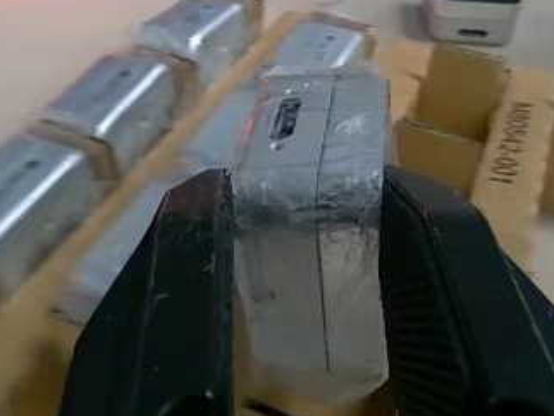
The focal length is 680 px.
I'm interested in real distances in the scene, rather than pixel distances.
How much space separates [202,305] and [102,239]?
0.087m

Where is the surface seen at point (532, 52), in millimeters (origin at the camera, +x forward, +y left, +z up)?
(311, -117, 72)

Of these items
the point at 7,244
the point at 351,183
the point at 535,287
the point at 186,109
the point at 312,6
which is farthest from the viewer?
the point at 312,6

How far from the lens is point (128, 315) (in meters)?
0.069

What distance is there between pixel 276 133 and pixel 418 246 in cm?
3.4

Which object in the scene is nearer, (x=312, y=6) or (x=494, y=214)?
(x=494, y=214)

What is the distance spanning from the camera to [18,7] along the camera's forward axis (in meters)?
0.319

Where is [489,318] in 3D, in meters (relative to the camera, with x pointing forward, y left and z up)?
(0.068, -0.020, -0.011)

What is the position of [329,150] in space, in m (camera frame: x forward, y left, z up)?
(0.098, -0.008, 0.008)

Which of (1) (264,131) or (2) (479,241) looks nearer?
(2) (479,241)

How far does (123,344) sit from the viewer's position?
0.066 m

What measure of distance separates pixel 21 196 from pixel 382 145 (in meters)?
0.094

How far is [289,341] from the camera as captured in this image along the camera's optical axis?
112mm

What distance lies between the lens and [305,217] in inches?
3.75

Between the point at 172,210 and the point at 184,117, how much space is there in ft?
0.379

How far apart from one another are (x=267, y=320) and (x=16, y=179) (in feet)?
0.272

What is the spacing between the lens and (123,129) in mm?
182

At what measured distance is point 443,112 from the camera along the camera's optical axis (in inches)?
9.04

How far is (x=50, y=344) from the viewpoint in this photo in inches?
5.46

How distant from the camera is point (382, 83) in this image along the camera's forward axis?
0.372 feet

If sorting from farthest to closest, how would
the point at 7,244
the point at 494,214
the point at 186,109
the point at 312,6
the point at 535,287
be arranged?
the point at 312,6 → the point at 186,109 → the point at 494,214 → the point at 7,244 → the point at 535,287

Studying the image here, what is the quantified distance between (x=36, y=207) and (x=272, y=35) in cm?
11.5

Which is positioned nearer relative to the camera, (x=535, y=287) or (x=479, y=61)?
(x=535, y=287)
